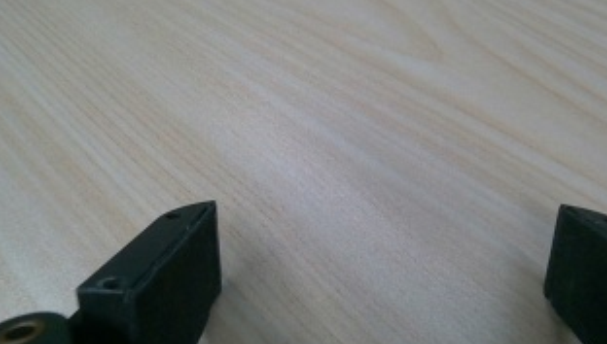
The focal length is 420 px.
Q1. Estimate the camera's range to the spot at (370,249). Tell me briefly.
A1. The range from the camera to the spot at (370,249) is 0.107 m.

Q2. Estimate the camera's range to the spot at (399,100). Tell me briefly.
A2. The range from the camera to the spot at (399,100) is 0.132 m.

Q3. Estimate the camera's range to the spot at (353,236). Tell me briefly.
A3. The range from the camera to the spot at (353,236) is 0.109 m.

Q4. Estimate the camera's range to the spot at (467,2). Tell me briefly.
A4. The range from the camera to the spot at (467,2) is 0.154 m.

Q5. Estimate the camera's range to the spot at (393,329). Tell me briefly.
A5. The range from the camera to the spot at (393,329) is 0.096 m.

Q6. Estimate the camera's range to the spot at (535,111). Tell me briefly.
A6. The range from the camera to the spot at (535,111) is 0.126 m.

